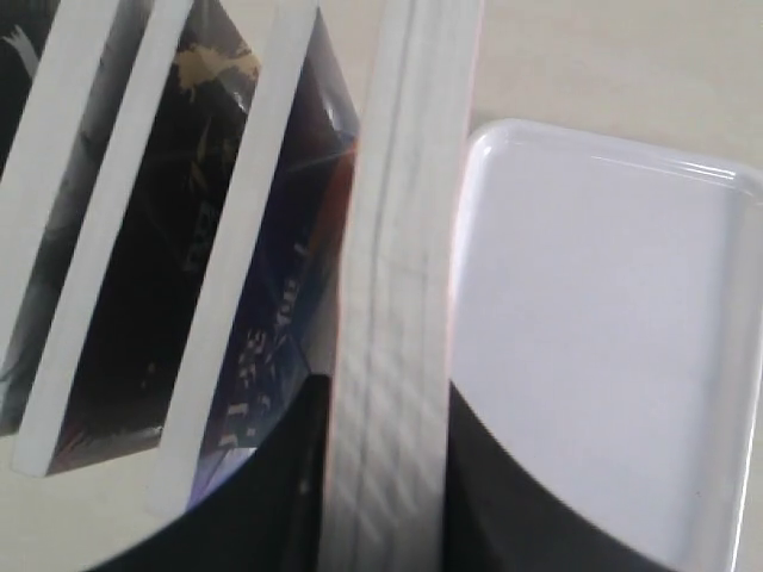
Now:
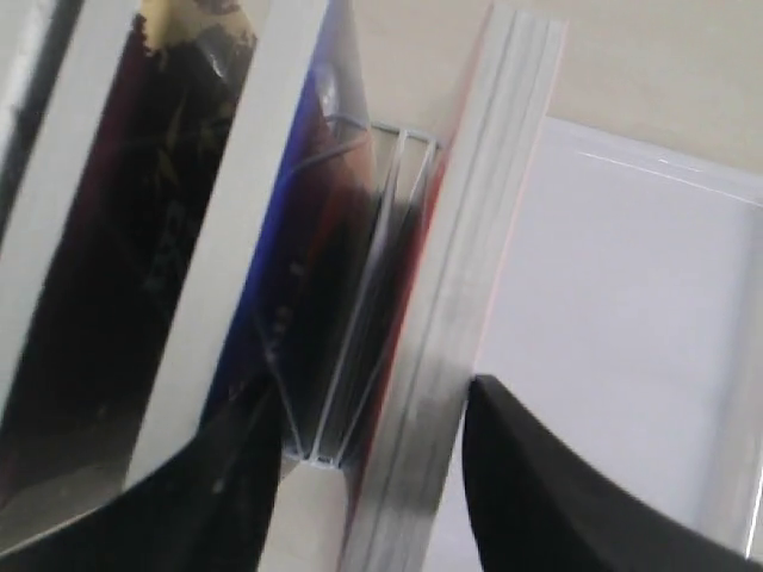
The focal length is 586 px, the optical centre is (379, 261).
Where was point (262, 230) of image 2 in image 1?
[266, 217]
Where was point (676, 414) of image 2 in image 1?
[666, 387]
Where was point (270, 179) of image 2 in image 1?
[270, 179]
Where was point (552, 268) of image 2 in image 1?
[547, 258]
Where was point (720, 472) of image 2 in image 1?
[710, 441]
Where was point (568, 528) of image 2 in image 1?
on the gripper
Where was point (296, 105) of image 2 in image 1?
[288, 124]
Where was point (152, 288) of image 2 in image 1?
[189, 271]
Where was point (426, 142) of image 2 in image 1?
hidden
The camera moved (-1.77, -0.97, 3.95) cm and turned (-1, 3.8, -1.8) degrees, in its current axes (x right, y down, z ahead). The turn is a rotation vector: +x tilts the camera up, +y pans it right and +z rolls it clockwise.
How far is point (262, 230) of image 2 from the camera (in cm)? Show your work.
Same point in image 1: (266, 217)
Lens distortion: small
Without the rotation = (266, 217) rotated by (1, -3.8, 1.8) degrees = (227, 202)
Shift in x = 227 − 262 = -35 px
Pixels from centre = 227 − 379 = -152 px
Depth = (focal length × move right − pixels from centre × move ahead) / shift = (586 × (-1.77) − (-152) × 3.95) / (-35) = (-1037.22 − (-600.4)) / (-35) = -436.82 / (-35) = 12.5 cm
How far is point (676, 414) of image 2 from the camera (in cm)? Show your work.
Same point in image 1: (666, 387)
Lens distortion: small
Without the rotation = (666, 387) rotated by (1, -3.8, 1.8) degrees = (615, 381)
Shift in x = 615 − 676 = -61 px
Pixels from centre = 615 − 379 = 236 px
Depth = (focal length × move right − pixels from centre × move ahead) / shift = (586 × (-1.77) − 236 × 3.95) / (-61) = (-1037.22 − 932.2) / (-61) = -1969.42 / (-61) = 32.3 cm
